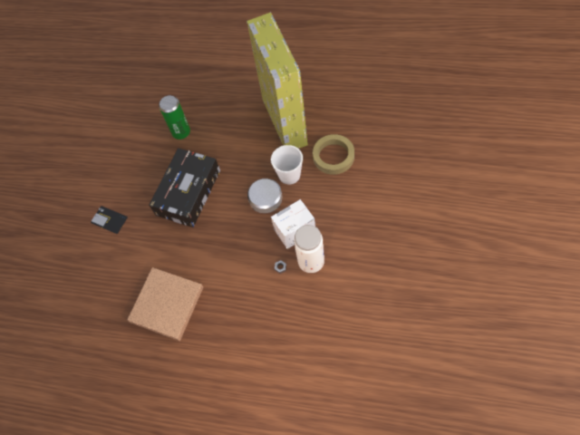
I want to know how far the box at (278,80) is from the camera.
around 1.28 m
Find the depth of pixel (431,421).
around 1.23 m
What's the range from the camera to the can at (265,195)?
around 1.45 m
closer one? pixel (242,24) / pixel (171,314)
pixel (171,314)
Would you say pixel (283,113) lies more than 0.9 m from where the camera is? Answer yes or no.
yes
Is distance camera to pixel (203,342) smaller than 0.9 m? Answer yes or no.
no
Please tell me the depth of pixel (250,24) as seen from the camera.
around 1.35 m
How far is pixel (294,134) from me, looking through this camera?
around 1.48 m
